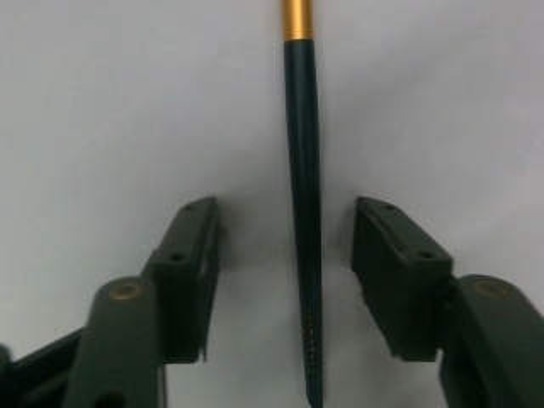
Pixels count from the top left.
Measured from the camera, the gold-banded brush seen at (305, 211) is 10 cm away.
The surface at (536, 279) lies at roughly 12 cm from the camera.
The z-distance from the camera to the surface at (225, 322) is 12 cm.
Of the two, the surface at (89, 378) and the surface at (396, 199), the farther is the surface at (396, 199).
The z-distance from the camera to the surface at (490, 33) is 10 cm.
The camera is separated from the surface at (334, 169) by 10 cm.
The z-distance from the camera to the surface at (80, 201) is 10 cm.
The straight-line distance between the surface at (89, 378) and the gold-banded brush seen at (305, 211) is 7 cm.
